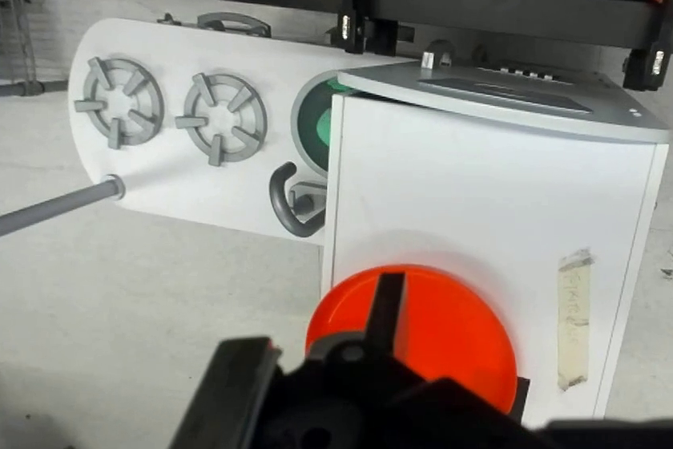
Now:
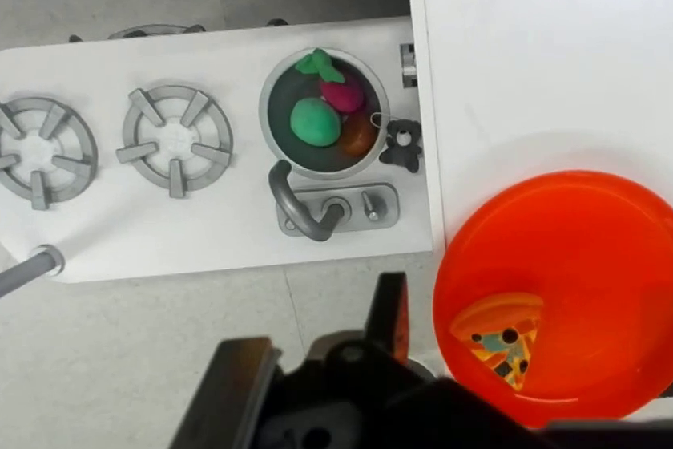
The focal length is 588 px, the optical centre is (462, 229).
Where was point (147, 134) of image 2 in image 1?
[202, 109]
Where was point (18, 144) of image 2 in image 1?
[107, 94]
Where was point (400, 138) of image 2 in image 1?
hidden
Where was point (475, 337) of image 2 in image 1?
hidden
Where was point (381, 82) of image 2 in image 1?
hidden
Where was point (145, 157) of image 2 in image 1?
[197, 127]
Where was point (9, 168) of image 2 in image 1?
[98, 110]
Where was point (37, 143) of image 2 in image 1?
[120, 96]
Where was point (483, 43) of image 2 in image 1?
[381, 154]
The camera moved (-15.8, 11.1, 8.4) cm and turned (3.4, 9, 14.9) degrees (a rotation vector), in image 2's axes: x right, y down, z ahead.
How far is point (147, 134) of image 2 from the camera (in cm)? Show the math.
In image 1: (202, 109)
Lens distortion: small
Corrected for the turn = (202, 109) rotated by (-3.4, -9, -14.9) degrees = (65, 224)
Disparity in y = 224 - 134 = 90 px
Pixels from centre = 224 - 229 = -5 px
Depth = (focal length * move down - pixels from centre * move ahead) / disparity = (588 * 11.1 - (-5) * 8.4) / 90 = (6526.8 - (-42)) / 90 = 6568.8 / 90 = 73.0 cm
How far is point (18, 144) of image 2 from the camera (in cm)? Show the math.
In image 1: (107, 94)
Lens distortion: small
Corrected for the turn = (107, 94) rotated by (-3.4, -9, -14.9) degrees = (-51, 235)
Disparity in y = 235 - 144 = 91 px
Pixels from centre = 235 - 229 = 6 px
Depth = (focal length * move down - pixels from centre * move ahead) / disparity = (588 * 11.1 - 6 * 8.4) / 91 = (6526.8 - 50.4) / 91 = 6476.4 / 91 = 71.2 cm
